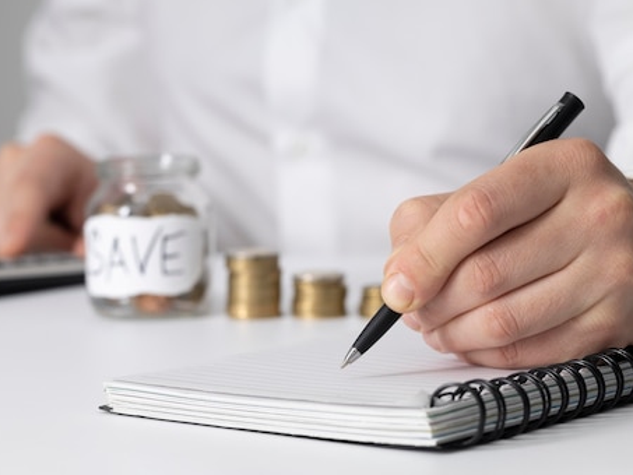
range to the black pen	638 mm
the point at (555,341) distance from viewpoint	615 mm
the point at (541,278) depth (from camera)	612 mm
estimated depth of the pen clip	638 mm
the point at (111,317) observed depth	820 mm
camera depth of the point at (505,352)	614 mm
